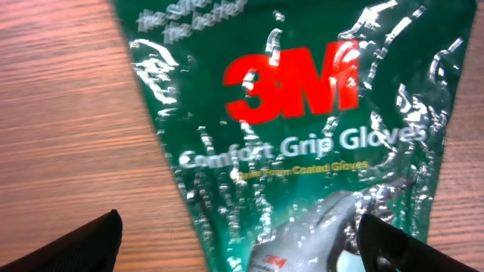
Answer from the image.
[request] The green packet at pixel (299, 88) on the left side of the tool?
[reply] no
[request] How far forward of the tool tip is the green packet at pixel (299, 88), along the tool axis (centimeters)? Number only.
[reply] 4
